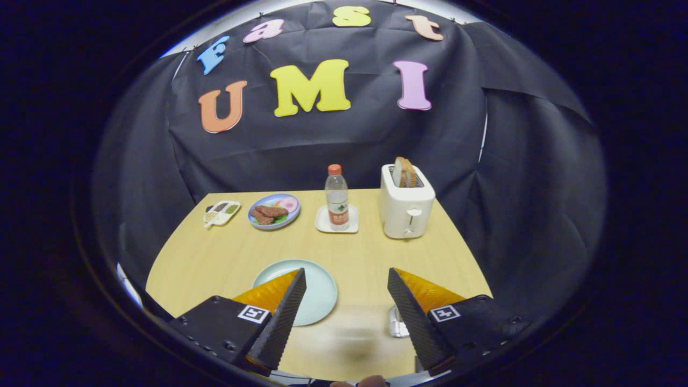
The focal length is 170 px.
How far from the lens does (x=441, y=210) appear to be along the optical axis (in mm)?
597

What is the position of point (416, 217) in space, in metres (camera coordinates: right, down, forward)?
(0.176, 0.059, 0.427)

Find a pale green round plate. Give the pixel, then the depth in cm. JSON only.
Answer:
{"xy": [317, 287], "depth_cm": 34.6}

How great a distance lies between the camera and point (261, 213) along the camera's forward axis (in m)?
0.564

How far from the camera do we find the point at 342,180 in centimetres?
43.3

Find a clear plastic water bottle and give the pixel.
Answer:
[337, 198]

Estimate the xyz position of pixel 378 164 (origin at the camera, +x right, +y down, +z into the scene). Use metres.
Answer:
(0.138, -0.180, 0.808)

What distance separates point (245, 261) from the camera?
0.408 metres

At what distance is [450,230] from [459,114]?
64.2 centimetres

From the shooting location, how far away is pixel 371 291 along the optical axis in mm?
340

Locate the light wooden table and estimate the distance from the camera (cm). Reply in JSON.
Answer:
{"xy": [360, 252], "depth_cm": 45.1}

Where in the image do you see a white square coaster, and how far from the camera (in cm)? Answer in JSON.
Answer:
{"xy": [323, 222], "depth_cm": 56.0}

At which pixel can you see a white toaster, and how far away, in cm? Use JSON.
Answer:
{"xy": [406, 201], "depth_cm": 40.3}

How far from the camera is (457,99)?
57.8 cm

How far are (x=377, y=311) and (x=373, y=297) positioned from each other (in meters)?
0.043

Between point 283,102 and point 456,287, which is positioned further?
point 283,102

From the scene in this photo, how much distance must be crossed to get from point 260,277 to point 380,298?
0.290 m

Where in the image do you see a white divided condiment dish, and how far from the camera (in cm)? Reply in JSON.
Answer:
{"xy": [221, 213], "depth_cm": 58.2}

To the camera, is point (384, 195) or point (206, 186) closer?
point (384, 195)

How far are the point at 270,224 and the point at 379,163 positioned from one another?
22.56 inches

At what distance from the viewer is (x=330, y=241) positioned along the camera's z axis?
1.628 ft

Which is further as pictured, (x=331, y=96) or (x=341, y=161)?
(x=341, y=161)

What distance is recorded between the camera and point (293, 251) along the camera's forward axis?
1.506 ft
